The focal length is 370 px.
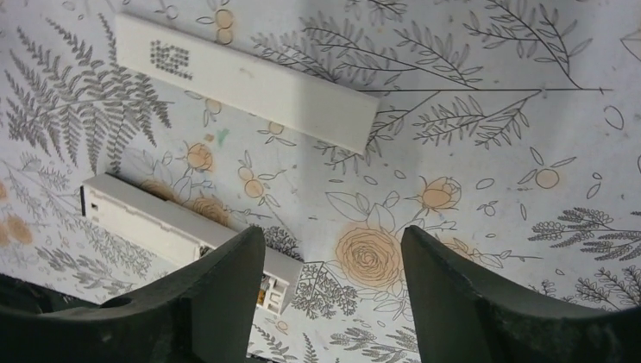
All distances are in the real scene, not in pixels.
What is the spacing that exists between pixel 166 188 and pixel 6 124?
0.146m

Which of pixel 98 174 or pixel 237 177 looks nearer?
pixel 237 177

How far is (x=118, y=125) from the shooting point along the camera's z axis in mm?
242

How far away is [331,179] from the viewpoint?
200mm

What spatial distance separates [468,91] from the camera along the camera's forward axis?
0.158 metres

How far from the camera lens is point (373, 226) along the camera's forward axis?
20.1 cm

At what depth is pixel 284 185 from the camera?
212 mm

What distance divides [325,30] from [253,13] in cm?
3.8

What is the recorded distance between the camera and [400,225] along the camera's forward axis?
19.4 cm

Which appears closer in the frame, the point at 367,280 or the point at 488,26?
the point at 488,26

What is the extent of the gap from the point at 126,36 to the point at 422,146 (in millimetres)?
169

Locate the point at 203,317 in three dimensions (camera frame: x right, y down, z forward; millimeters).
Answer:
(-25, 29, 80)

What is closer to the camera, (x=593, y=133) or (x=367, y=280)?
(x=593, y=133)

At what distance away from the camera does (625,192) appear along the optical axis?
15.0cm

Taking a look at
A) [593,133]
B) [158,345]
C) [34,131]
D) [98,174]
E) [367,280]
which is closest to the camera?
[158,345]

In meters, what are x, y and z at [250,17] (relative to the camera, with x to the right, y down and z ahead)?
(-0.034, -0.079, 0.183)

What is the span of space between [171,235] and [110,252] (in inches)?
4.14

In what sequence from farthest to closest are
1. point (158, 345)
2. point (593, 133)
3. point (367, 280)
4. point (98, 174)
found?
point (98, 174) → point (367, 280) → point (593, 133) → point (158, 345)

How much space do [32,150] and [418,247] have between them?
0.989 ft

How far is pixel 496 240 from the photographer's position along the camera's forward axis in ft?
0.585

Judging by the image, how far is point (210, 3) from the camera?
0.188 metres

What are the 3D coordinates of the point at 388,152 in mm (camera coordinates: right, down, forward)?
(34, -14, 182)

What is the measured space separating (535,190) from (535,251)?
0.031 meters
